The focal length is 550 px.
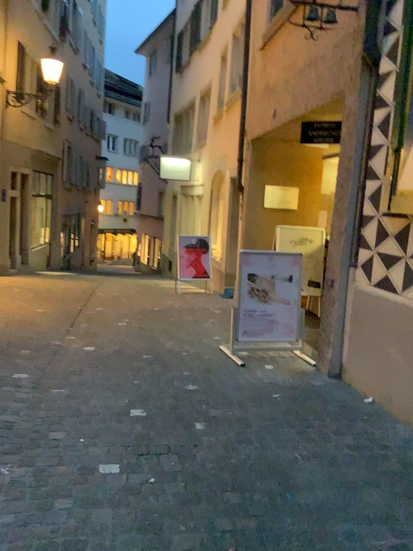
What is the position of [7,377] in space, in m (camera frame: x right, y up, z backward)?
(-1.49, -0.77, -4.11)

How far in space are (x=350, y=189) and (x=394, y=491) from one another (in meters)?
2.44

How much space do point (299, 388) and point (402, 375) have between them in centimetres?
90

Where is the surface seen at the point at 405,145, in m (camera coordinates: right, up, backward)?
(1.36, 0.89, -3.75)

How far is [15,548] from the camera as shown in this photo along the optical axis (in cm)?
211

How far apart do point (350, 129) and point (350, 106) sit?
19 centimetres

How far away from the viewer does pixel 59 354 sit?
15.9 feet

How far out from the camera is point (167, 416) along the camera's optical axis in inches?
140

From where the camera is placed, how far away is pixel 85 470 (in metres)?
2.74

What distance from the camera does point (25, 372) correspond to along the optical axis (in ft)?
14.0

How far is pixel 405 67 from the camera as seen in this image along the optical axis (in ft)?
12.3

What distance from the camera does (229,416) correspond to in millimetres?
3622

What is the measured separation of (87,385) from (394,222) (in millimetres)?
2528

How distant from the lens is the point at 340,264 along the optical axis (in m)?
4.57

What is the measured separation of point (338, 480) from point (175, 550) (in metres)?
1.01

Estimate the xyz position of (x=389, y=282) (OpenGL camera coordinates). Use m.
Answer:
(1.31, -0.05, -3.92)

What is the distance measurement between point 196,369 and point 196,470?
1.95 meters

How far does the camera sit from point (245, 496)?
2556 mm
